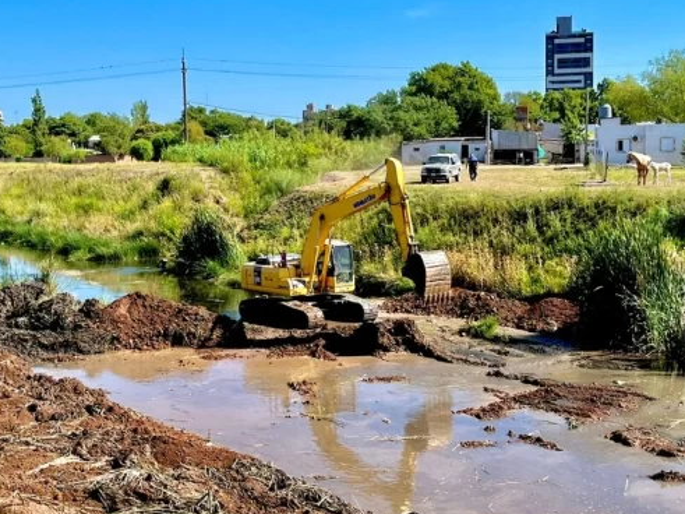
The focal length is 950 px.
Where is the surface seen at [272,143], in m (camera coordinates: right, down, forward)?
(-4.21, -6.86, 57.12)

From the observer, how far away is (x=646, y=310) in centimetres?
1904

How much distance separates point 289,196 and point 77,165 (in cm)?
3672

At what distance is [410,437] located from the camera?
13735mm

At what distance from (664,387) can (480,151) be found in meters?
56.5

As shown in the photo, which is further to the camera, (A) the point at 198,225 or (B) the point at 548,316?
(A) the point at 198,225

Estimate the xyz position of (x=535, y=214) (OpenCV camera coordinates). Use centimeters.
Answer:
(620, -137, 3052)

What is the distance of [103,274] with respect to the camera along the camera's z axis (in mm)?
33900

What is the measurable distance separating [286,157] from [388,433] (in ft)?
134

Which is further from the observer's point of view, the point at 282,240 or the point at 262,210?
the point at 262,210

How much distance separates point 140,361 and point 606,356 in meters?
9.47

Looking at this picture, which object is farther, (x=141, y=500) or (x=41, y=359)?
(x=41, y=359)

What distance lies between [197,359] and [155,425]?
597 cm

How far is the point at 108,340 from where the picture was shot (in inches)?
796

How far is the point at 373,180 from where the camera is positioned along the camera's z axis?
47.4 metres

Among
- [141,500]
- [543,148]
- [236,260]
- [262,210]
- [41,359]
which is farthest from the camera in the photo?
[543,148]

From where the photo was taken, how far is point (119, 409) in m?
13.8

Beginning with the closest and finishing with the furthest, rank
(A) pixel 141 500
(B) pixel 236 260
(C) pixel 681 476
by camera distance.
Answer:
(A) pixel 141 500 < (C) pixel 681 476 < (B) pixel 236 260

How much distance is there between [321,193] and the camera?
40.1m

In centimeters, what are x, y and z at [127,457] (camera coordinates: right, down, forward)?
(-237, 221, 1044)

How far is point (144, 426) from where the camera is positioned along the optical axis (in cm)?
1287

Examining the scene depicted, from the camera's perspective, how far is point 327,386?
669 inches

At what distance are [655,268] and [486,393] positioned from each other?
551cm
